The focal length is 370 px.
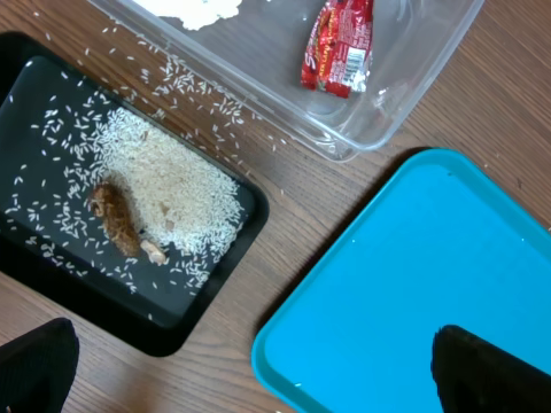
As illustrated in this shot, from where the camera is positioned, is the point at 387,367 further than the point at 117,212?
Yes

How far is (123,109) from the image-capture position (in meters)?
0.336

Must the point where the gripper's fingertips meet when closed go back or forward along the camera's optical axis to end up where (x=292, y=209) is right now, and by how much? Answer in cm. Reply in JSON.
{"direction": "forward", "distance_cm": 27.6}

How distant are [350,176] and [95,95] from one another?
25.1 cm

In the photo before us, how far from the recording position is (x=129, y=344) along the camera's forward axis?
0.361 m

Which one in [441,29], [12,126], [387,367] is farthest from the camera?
[387,367]

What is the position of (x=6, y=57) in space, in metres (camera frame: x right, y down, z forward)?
(-0.235, -0.130, 0.312)

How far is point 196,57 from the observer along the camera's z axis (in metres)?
0.339

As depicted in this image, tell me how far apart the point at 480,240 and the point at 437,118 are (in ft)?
0.442

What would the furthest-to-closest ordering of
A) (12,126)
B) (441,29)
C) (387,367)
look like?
(387,367)
(441,29)
(12,126)

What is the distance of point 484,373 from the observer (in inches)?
3.03

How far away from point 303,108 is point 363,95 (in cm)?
5.8

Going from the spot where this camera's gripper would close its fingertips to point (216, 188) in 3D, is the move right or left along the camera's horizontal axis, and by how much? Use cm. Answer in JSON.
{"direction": "left", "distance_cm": 5.1}

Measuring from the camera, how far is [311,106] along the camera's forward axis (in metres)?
0.356

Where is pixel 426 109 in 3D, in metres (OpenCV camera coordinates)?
(0.147, -0.095, 0.371)

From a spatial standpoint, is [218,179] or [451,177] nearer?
[218,179]

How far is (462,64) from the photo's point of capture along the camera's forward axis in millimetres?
368

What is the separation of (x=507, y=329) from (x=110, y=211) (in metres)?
0.433

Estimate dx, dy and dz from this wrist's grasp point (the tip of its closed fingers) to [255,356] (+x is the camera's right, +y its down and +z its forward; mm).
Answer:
(-15, 118, 282)

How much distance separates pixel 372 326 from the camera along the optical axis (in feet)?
1.303

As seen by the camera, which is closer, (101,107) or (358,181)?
(101,107)

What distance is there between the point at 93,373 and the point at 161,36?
339 mm

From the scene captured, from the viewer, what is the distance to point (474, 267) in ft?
1.311

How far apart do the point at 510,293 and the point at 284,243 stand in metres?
0.252

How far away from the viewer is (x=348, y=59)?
13.04 inches

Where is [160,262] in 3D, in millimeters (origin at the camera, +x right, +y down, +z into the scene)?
(-114, 55, 361)

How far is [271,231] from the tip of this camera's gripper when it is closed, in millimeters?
277
